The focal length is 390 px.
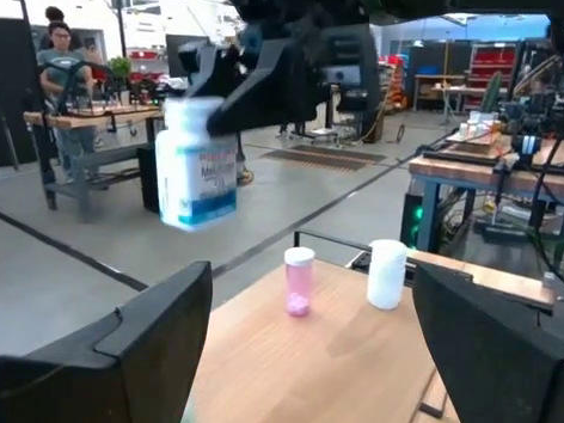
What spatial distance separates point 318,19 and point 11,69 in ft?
16.308

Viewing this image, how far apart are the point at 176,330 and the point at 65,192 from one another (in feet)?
12.128

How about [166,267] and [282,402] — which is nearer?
[282,402]

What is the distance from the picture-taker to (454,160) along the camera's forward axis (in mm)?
1683

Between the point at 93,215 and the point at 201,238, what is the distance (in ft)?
3.563

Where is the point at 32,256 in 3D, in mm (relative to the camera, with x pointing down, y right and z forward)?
(306, -1698, 2628)

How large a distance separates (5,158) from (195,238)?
285.5cm

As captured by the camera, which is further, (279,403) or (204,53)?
(204,53)

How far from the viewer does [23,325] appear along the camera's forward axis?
1.941 m

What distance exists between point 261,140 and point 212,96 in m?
6.089

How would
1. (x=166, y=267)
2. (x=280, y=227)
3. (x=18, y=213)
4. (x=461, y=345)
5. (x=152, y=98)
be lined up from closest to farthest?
(x=461, y=345)
(x=166, y=267)
(x=280, y=227)
(x=18, y=213)
(x=152, y=98)

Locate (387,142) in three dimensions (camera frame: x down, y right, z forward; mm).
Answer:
(-1040, 1600, 5850)

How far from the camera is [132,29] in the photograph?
4.505 metres

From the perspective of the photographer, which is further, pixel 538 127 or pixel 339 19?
pixel 538 127

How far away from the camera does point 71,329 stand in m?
1.920

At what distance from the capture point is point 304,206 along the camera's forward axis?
11.760 feet

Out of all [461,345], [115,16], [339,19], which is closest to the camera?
[461,345]

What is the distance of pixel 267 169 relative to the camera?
4.759 metres

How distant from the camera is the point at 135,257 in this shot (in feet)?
8.668

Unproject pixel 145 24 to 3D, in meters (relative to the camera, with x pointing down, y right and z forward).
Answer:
(-2.214, -1.620, 4.583)

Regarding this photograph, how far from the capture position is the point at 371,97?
27.3cm

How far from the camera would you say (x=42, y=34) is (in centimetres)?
359.4

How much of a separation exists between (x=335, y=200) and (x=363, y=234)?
864mm
